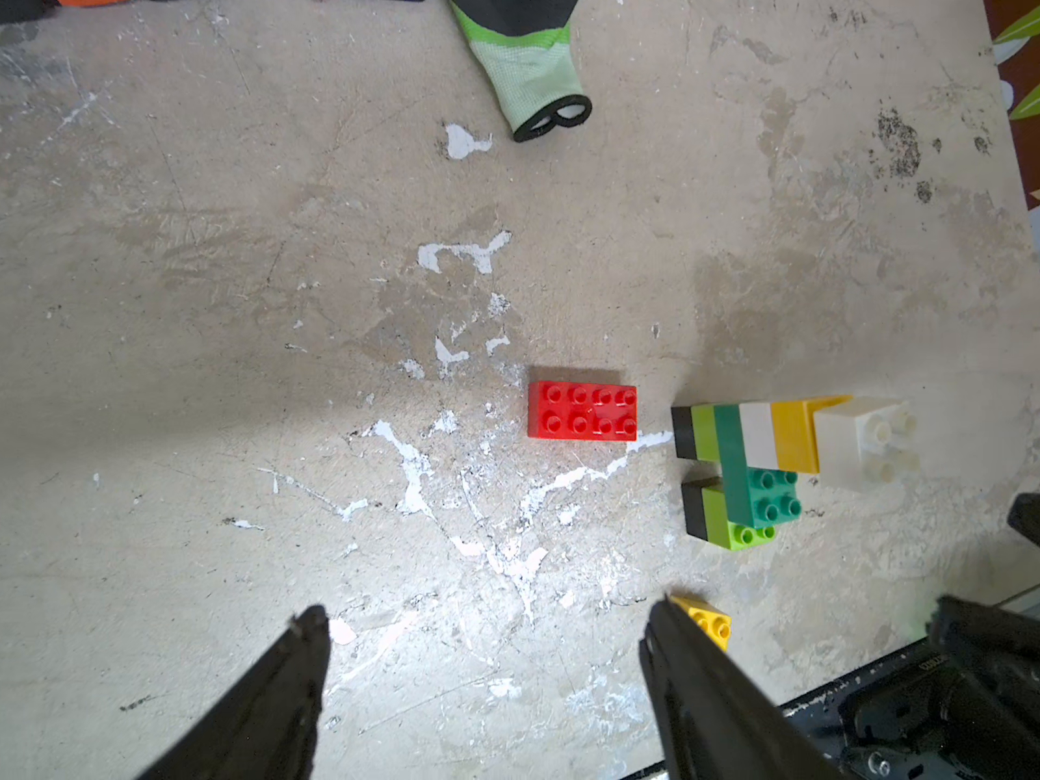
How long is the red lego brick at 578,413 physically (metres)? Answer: 0.067m
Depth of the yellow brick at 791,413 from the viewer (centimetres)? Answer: 21.0cm
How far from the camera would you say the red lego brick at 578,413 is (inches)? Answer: 10.1in
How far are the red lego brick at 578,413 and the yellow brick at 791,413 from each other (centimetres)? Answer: 10.4cm
